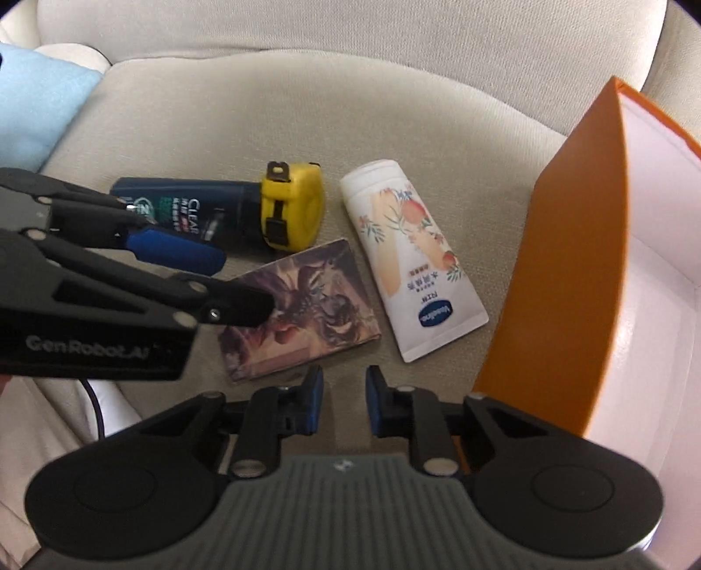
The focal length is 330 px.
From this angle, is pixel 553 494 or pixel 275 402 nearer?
pixel 553 494

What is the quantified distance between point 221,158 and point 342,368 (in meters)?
0.167

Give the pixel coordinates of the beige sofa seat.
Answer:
(184, 114)

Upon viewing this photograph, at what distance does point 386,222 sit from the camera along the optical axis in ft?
0.513

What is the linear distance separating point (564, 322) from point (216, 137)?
9.79 inches

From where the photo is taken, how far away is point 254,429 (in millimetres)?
70

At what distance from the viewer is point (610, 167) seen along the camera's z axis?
94mm

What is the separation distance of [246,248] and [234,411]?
10.2 centimetres

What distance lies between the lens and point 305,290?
15.4cm

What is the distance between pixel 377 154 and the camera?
0.204 meters

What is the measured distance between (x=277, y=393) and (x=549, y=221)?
0.155 m

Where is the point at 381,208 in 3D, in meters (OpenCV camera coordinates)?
(0.012, -0.044, 0.157)

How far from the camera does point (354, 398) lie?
15.7cm

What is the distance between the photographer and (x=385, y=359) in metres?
0.163

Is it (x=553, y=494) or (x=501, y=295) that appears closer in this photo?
(x=553, y=494)

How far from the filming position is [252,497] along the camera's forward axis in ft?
0.153

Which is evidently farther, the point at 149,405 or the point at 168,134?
the point at 168,134

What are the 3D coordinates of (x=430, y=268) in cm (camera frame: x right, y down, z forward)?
(3.5, -1.4, 15.4)
